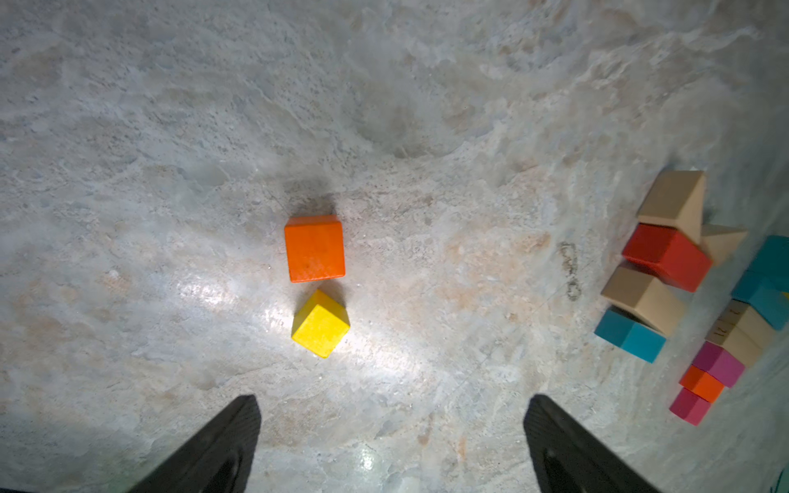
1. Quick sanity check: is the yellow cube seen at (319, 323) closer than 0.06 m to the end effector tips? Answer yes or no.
No.
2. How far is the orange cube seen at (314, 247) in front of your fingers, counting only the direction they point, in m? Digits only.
0.067
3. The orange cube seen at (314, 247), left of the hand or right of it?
left
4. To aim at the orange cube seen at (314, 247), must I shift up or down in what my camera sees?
up
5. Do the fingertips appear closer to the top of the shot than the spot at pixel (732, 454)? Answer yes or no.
Yes.
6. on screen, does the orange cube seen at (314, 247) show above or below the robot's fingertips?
Above.
